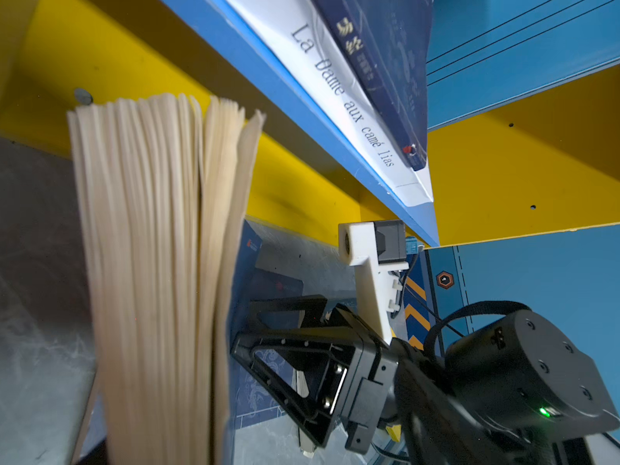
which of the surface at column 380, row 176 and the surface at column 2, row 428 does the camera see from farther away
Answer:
surface at column 380, row 176
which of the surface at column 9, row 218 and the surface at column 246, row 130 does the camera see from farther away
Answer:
surface at column 9, row 218
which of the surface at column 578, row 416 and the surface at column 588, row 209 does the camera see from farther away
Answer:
surface at column 588, row 209
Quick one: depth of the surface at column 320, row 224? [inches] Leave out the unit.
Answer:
15.2
